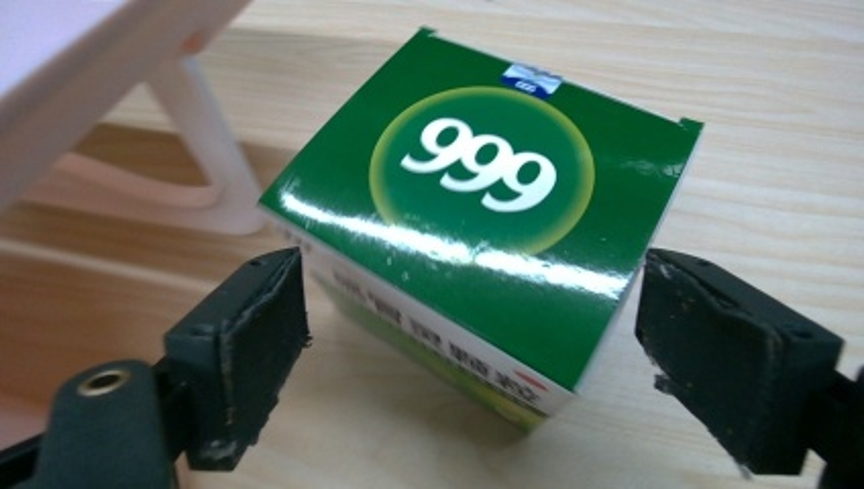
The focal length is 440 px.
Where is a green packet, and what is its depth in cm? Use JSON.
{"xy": [469, 200], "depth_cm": 10.2}
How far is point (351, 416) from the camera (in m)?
0.156
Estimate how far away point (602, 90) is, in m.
0.220
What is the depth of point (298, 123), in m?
0.227
